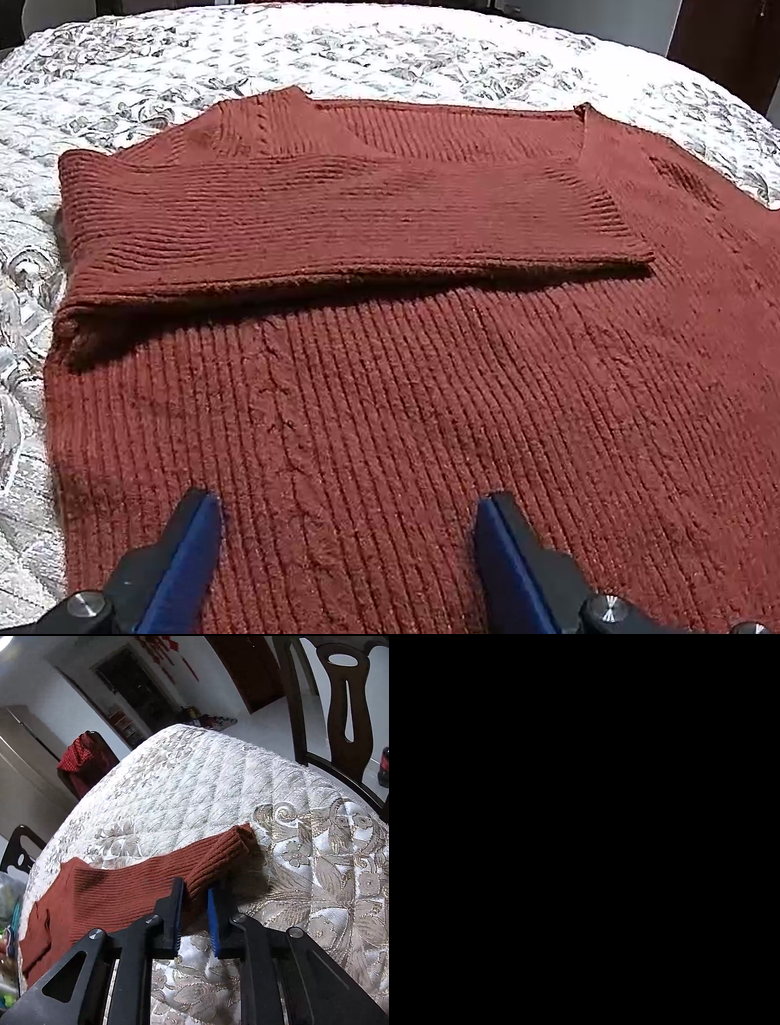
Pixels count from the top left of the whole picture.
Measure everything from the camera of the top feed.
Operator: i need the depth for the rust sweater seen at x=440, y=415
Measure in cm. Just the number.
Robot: 14.0
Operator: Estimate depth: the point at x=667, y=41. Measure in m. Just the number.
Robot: 1.970
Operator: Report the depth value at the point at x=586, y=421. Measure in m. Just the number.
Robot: 0.145
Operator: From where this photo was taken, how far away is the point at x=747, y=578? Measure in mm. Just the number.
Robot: 111
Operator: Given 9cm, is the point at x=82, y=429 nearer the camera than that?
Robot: No.
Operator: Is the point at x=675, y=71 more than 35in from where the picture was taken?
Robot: No.
